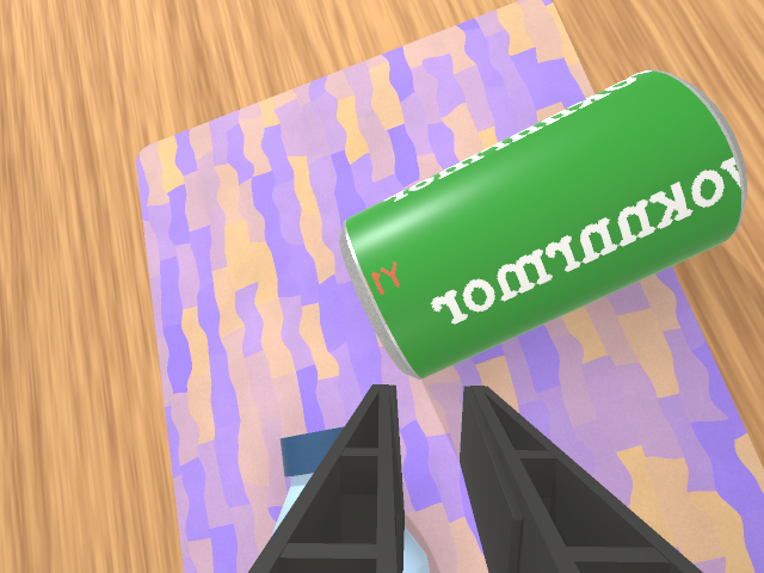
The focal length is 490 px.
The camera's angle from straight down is 19 deg.
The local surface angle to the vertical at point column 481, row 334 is 25 deg.
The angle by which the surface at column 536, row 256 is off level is 32 deg.
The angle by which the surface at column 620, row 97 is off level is 35 deg.
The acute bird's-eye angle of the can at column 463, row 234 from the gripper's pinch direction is 24 deg.
